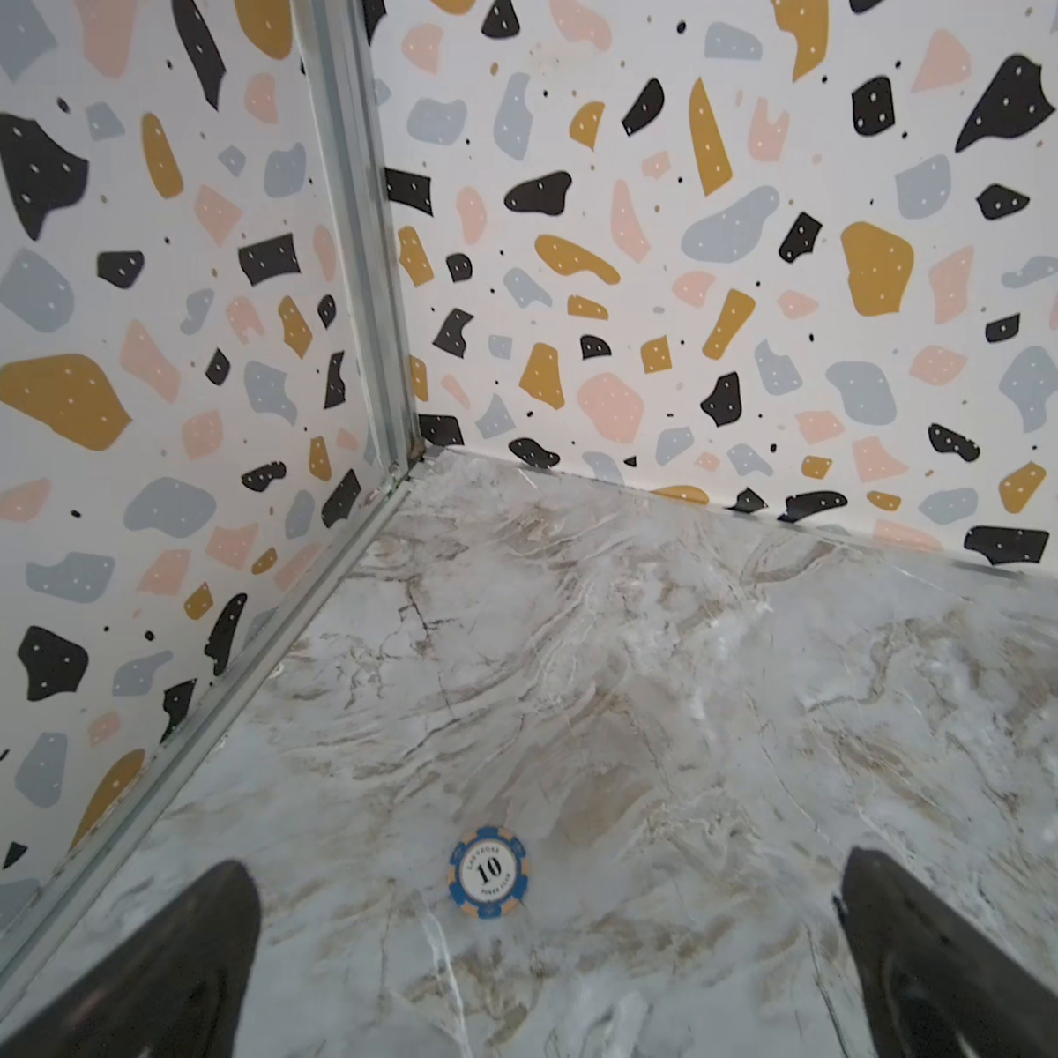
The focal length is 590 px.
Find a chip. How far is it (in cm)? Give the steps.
Position in the image: (488, 871)
Edges: (449, 873), (526, 873)
Apparent size = 526 - 449 = 77 px
Actual size ≈ 3.8 cm
Depth = focal length × actual size / apparent size = 590 × 3.8 / 77 = 29.1 cm
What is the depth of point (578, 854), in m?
0.300
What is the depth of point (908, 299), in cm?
39.7
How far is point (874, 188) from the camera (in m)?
0.367
